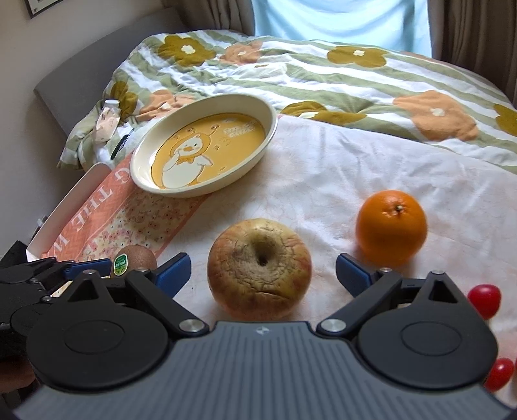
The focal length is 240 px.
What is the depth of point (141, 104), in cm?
88.1
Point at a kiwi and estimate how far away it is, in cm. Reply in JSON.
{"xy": [131, 257], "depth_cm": 19.0}
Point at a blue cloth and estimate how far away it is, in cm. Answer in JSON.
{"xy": [388, 24], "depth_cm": 96.3}
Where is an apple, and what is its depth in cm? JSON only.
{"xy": [259, 268], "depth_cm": 14.1}
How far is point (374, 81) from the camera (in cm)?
70.1
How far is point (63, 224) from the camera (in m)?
0.27
